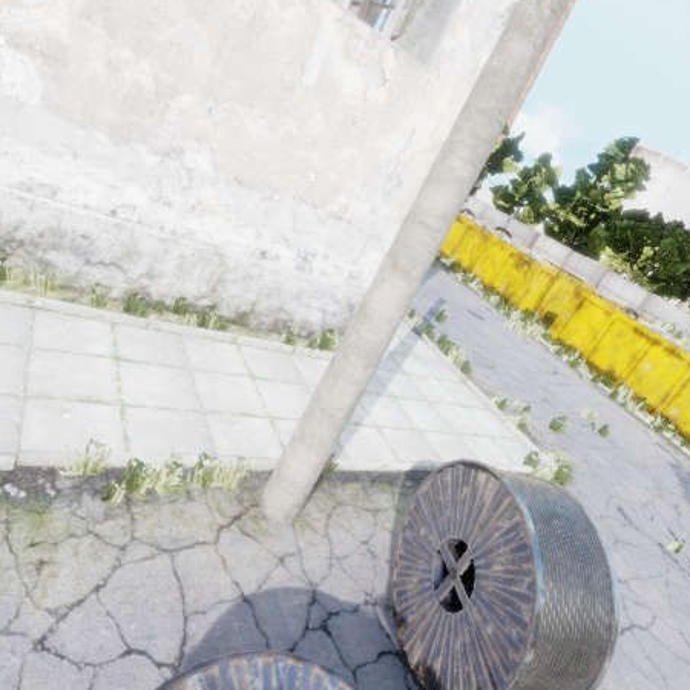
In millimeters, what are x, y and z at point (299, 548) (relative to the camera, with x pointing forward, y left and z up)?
(5365, 482, -2212)

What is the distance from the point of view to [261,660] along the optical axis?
325 cm

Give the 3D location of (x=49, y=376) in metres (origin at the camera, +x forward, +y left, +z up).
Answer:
(6.00, 3.49, -0.37)

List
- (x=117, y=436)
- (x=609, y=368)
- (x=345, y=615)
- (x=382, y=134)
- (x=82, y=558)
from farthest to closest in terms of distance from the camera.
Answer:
(x=609, y=368)
(x=382, y=134)
(x=117, y=436)
(x=345, y=615)
(x=82, y=558)

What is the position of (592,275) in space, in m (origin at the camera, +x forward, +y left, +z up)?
(28.51, -14.75, 4.15)

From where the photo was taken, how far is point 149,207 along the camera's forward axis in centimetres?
761

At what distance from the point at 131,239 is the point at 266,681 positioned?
259 inches

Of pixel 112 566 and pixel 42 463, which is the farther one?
pixel 42 463

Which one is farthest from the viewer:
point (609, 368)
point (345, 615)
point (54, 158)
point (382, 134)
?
point (609, 368)

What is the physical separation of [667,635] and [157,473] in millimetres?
7336

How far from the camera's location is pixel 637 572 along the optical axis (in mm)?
7916

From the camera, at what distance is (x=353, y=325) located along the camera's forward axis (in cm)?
478

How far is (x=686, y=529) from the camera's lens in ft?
33.7

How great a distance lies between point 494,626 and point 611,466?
9358 millimetres

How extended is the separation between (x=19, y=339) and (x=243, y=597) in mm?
4342

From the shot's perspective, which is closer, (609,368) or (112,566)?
(112,566)

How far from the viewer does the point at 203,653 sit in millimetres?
4008

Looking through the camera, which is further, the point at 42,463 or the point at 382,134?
the point at 382,134

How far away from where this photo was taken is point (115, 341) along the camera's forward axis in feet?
23.7

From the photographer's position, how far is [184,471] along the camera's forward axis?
5.62 meters

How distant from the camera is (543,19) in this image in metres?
3.64

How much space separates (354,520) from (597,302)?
18252mm

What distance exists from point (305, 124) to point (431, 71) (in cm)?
241
